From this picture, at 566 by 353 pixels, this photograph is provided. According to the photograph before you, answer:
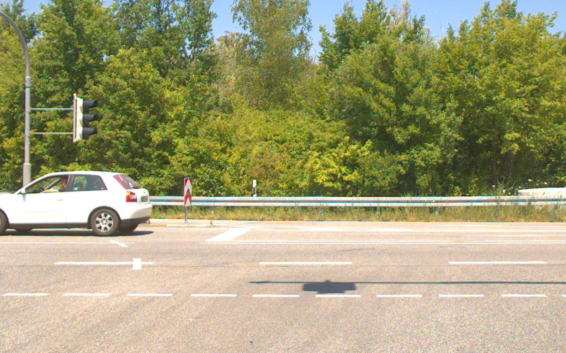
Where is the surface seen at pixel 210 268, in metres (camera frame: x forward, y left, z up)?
(10.52, 1.02, -1.24)

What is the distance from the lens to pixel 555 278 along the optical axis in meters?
9.28

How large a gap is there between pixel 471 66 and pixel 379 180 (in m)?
5.36

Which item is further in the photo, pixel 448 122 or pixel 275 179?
pixel 275 179

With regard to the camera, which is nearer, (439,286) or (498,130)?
(439,286)

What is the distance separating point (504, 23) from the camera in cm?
2750

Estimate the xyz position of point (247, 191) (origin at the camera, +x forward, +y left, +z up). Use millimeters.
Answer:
(28221, 1362, -555)

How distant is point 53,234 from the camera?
17474 mm

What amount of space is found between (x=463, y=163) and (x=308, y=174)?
25.7 feet

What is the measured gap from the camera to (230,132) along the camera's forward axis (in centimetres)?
2935

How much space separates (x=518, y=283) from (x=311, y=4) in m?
31.6

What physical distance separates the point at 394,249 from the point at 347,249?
86cm

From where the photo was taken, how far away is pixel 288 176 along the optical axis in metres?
26.9

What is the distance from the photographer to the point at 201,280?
9483 millimetres

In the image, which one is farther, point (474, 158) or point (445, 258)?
point (474, 158)

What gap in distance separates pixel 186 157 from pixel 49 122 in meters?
6.04

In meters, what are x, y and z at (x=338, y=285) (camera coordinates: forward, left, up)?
(8.91, -0.67, -1.26)

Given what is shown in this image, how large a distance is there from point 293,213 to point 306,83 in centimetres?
1282

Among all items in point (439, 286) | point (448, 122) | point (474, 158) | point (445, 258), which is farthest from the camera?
point (474, 158)

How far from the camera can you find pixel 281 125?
29.8m

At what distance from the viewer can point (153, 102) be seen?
3219 cm

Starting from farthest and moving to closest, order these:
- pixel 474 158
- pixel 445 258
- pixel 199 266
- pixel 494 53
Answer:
pixel 474 158 > pixel 494 53 > pixel 445 258 > pixel 199 266

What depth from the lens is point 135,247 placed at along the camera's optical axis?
14224 mm
